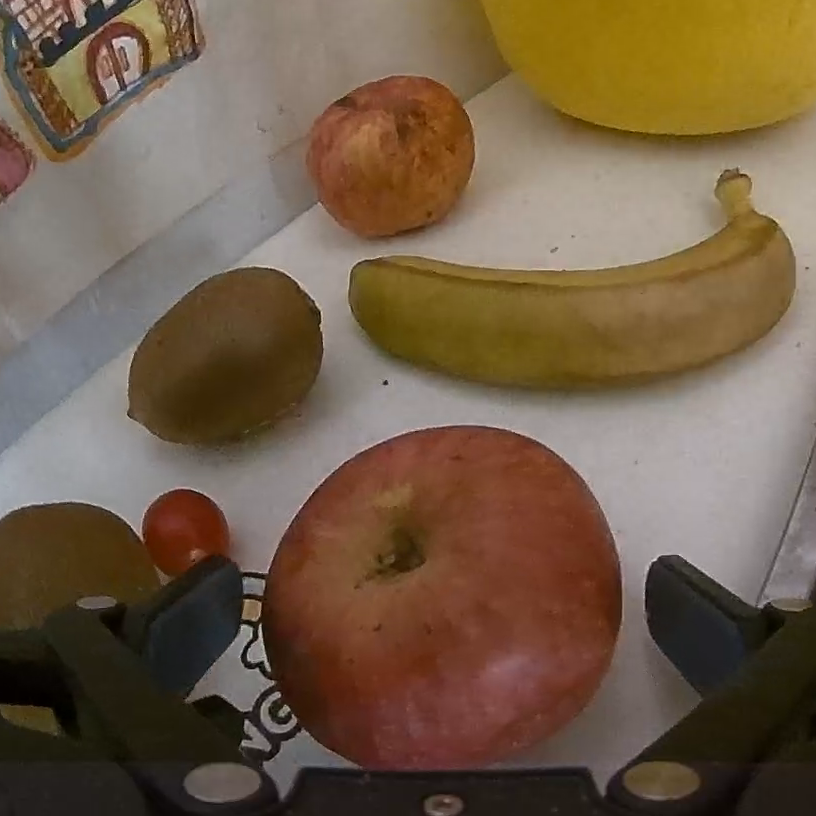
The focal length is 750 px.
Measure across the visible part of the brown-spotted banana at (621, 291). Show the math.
Actual size ≈ 12.8 cm
Opposite edges: (384, 350), (791, 250)
Apparent size = √((791 - 384)² + (350 - 250)²) = 419 px
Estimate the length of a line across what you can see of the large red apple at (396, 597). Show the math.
Actual size ≈ 5.6 cm
Opposite edges: (265, 597), (621, 597)
Apparent size = 621 - 265 = 356 px
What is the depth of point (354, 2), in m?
0.306
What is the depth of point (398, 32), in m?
0.330
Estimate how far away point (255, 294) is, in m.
0.211
